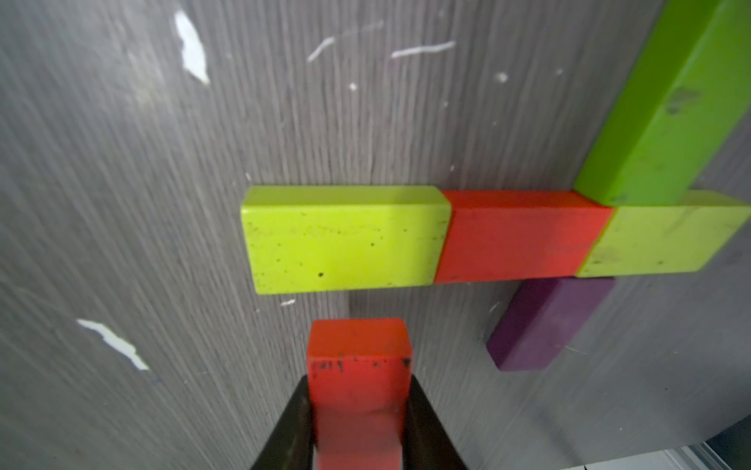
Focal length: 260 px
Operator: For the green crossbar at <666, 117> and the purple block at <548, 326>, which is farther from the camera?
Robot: the purple block
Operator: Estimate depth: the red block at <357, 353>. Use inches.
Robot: 3 inches
